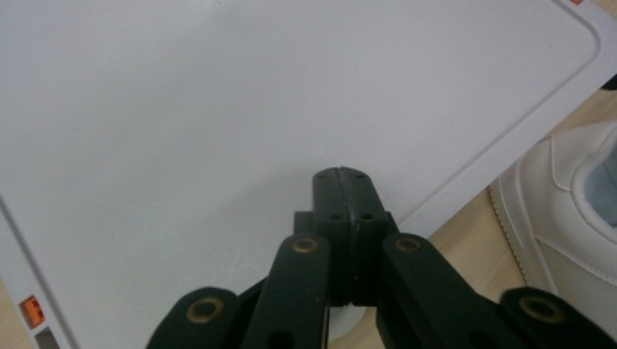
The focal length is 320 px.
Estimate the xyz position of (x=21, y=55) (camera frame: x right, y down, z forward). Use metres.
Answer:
(-0.125, -0.052, 0.137)

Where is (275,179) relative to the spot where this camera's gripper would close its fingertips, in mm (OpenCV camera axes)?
(-22, -6, 6)

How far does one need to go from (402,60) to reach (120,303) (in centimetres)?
14.0

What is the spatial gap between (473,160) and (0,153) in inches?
7.15

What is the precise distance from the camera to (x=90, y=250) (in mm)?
112

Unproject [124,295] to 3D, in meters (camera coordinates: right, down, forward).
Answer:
(-0.063, 0.042, 0.108)

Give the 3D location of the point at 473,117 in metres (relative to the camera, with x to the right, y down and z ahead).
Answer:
(0.064, -0.022, 0.122)

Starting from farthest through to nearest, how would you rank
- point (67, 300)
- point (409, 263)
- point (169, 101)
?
point (169, 101), point (67, 300), point (409, 263)

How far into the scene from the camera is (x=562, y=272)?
0.256 metres

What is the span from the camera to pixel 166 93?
0.131 meters

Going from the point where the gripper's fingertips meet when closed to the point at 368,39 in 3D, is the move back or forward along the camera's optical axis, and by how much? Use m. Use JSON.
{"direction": "forward", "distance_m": 0.022}

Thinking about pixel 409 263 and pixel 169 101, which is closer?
pixel 409 263

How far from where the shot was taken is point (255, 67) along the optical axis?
134 mm

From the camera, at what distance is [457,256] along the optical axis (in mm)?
269

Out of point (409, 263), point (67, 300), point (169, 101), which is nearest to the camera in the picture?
point (409, 263)

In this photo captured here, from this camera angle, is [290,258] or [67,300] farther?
[67,300]

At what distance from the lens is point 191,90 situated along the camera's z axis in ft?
0.431

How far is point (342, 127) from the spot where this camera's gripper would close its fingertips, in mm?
29

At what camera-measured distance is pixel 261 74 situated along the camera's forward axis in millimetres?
133

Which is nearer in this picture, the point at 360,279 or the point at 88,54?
the point at 360,279

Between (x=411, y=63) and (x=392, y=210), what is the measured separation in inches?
2.47

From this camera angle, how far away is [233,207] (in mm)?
117

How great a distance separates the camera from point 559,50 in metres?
0.129

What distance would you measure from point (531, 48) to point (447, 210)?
80 millimetres

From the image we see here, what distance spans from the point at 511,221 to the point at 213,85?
0.888 feet

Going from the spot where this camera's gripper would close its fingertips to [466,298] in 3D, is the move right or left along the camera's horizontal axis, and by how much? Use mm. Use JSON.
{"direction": "right", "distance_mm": 17}

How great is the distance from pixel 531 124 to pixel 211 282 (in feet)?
0.433
